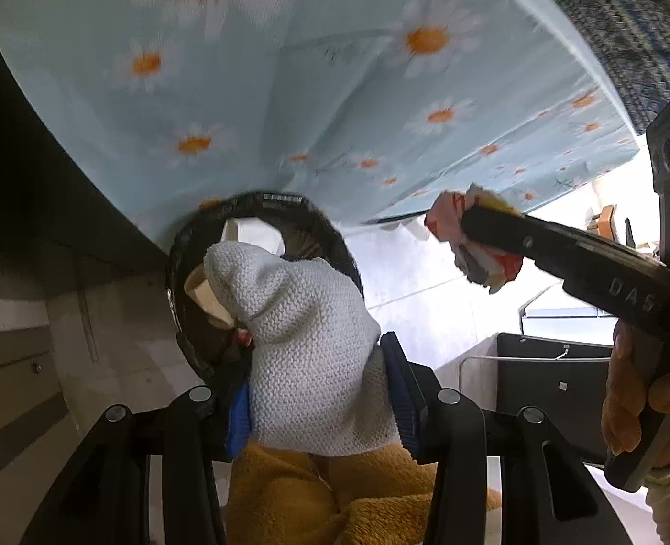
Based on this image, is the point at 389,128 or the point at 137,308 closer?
the point at 389,128

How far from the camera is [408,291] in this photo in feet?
3.54

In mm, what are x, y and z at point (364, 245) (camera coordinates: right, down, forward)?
(104, -93, 1028)

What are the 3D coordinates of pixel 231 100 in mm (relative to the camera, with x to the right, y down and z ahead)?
(-56, -93, 134)

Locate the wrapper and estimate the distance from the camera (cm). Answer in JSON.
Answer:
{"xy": [469, 239], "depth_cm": 13.9}

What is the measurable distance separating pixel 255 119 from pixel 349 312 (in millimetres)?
138

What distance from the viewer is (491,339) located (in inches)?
48.75

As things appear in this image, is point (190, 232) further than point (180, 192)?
Yes

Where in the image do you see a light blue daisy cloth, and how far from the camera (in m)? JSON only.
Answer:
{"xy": [278, 90], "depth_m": 0.137}

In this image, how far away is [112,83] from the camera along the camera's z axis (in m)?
0.08

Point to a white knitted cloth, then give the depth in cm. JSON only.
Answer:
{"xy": [306, 329], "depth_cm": 9.1}

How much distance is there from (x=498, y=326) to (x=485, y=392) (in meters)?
0.33

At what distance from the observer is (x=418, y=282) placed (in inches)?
43.43

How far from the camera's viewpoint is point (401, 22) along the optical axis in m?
0.10

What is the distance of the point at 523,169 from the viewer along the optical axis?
0.40 meters

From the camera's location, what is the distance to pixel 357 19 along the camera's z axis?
9.1cm

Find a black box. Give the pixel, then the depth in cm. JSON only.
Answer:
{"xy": [550, 382], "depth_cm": 87.9}

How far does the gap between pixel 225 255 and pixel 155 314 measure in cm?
79.0

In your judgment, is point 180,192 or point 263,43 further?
point 180,192

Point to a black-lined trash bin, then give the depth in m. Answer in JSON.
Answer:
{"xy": [325, 229], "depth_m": 0.390}

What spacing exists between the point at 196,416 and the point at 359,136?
0.22 meters

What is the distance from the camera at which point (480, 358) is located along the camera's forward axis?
1.18 meters
